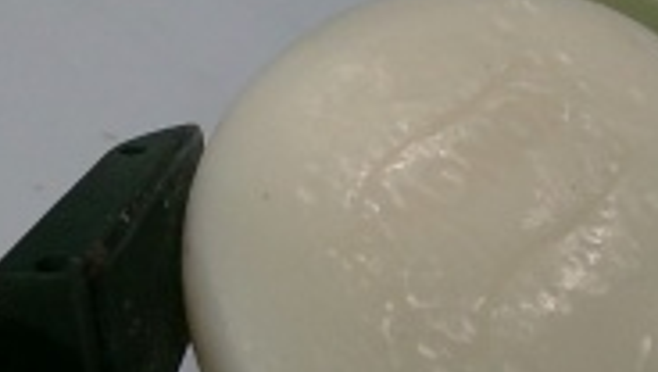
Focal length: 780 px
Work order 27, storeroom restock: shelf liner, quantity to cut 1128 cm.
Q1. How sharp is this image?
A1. The image is rather soft and grainy, with little fine detail.

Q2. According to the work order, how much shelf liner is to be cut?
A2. The work order calls for 1128 cm of shelf liner.

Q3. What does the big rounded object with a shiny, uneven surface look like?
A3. A bar of soap

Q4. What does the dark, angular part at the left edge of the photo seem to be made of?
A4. It seems to be made of hard plastic, though it could be painted metal.

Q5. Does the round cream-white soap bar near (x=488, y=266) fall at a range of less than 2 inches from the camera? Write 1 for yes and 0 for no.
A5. 0

